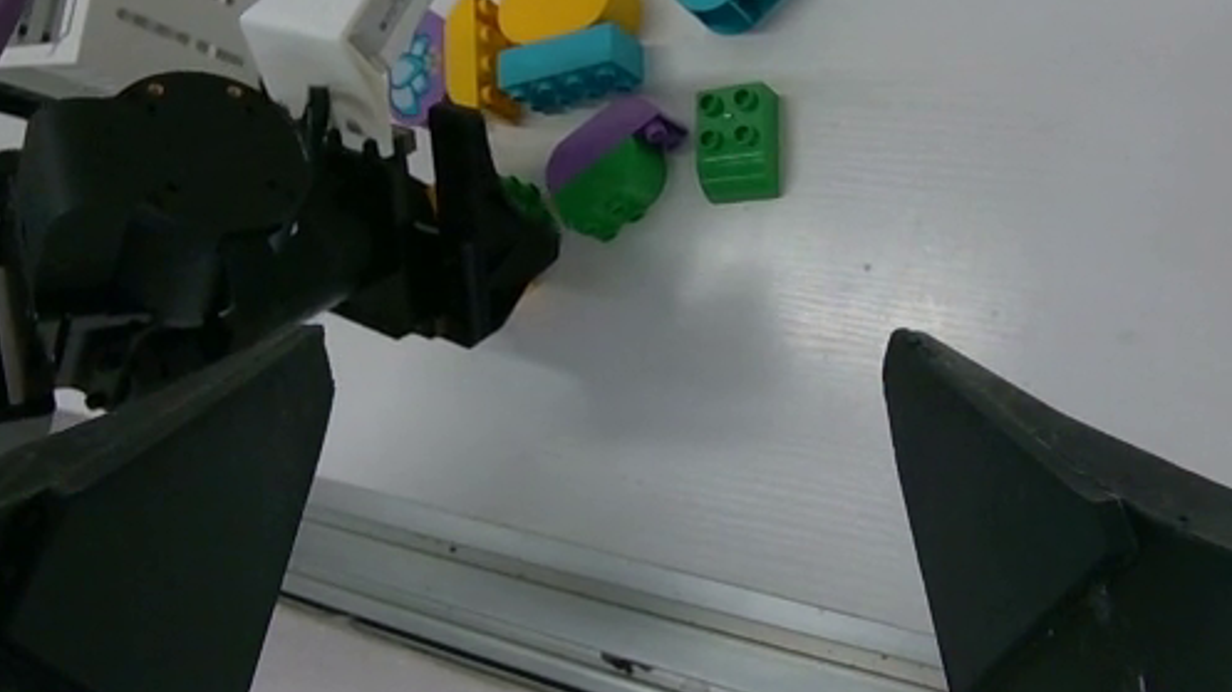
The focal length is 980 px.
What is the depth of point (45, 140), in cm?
24.7
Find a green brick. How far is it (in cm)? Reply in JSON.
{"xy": [737, 120], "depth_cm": 41.6}
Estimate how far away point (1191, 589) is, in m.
0.067
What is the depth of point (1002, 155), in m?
0.379
